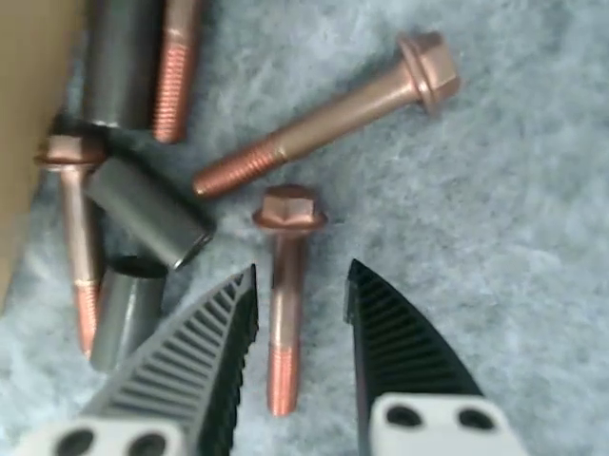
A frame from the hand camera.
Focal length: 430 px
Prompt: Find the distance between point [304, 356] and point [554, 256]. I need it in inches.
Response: It's about 3.1 in.

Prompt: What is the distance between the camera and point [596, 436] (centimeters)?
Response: Maybe 13.0 cm.

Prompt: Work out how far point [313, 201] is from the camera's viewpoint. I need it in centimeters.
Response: 11.2 cm or so.

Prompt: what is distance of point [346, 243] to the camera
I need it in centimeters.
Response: Somewhere near 12.7 cm.

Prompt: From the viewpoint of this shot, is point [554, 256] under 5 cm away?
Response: nope

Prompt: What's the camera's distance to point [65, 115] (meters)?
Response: Close to 0.132 m.

